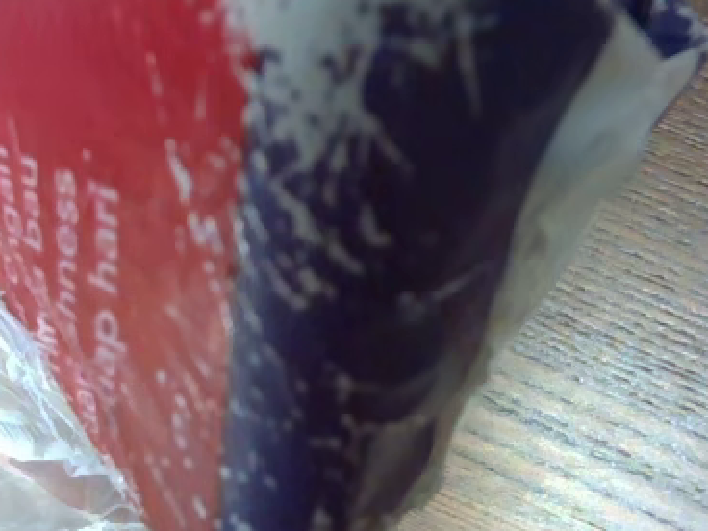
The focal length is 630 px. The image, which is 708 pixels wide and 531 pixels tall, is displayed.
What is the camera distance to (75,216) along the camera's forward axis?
5.7 cm

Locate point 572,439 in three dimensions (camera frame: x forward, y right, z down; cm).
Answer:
(16.1, 5.2, 4.2)

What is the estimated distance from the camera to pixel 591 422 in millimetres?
157

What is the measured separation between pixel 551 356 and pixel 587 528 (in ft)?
0.186

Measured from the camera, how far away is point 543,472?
0.167 metres

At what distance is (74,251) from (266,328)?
0.022m

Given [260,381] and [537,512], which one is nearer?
[260,381]

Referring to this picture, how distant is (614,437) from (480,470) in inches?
1.33

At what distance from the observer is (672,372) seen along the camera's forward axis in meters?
0.147

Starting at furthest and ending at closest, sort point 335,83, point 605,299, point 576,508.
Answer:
point 576,508 > point 605,299 > point 335,83

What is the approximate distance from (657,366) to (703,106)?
0.057m

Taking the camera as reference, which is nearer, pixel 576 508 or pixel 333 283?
pixel 333 283

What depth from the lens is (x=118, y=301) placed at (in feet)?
0.189

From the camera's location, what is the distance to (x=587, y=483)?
16.6 centimetres

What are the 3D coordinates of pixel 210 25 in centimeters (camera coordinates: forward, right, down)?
(4.7, -1.1, -1.8)

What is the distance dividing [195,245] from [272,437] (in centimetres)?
1.8

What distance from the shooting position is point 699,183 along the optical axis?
126 millimetres

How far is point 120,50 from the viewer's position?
0.165 ft

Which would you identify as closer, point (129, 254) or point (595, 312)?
point (129, 254)

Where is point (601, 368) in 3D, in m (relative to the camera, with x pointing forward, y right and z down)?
(0.149, 0.055, 0.023)

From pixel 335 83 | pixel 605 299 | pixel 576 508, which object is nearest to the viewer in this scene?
pixel 335 83

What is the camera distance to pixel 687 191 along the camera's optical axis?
0.127m
